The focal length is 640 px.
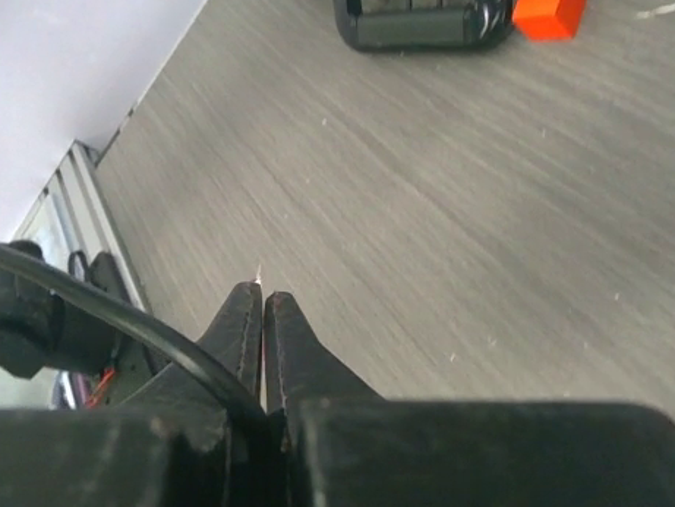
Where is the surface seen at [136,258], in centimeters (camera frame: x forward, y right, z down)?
(57.3, -18.6, 0.5)

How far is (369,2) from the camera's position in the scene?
0.458m

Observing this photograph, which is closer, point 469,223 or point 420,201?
point 469,223

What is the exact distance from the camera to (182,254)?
528mm

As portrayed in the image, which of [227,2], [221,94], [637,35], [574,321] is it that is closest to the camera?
[574,321]

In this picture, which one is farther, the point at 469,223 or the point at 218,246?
the point at 218,246

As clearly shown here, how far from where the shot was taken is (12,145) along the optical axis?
70.8 cm

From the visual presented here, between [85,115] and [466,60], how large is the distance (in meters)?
0.512

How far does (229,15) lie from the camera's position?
59.7 centimetres

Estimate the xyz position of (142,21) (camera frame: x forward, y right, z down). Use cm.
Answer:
(69.6, -22.3, -26.6)

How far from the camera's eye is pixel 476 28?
366 mm

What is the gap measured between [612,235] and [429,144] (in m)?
0.126

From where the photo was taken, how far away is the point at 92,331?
501mm

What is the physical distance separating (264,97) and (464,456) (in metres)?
0.509

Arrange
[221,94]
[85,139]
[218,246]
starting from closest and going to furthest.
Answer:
1. [218,246]
2. [221,94]
3. [85,139]

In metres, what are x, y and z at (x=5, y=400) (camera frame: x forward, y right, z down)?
(0.659, -0.361, 0.160)

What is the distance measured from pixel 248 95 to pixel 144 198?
0.152 meters

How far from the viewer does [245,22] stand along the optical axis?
1.882 ft

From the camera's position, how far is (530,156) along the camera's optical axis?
0.347 metres

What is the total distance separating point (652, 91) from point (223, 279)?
307 mm

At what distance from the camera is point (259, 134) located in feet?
1.665

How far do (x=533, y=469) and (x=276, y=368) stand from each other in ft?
0.212

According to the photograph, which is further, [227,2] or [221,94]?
[227,2]
